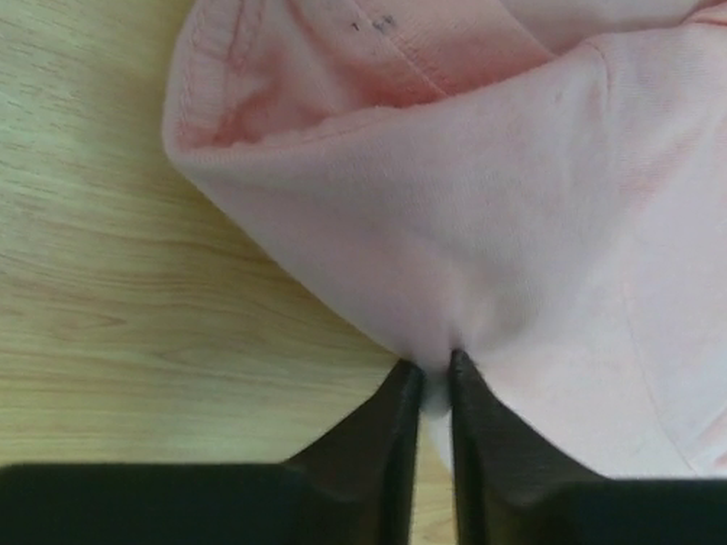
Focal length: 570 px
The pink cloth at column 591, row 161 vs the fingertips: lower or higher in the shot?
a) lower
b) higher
b
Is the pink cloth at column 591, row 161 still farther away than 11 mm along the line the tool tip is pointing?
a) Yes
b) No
a
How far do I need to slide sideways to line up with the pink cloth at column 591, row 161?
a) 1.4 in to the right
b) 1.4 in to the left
a
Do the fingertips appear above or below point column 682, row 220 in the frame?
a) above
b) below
b
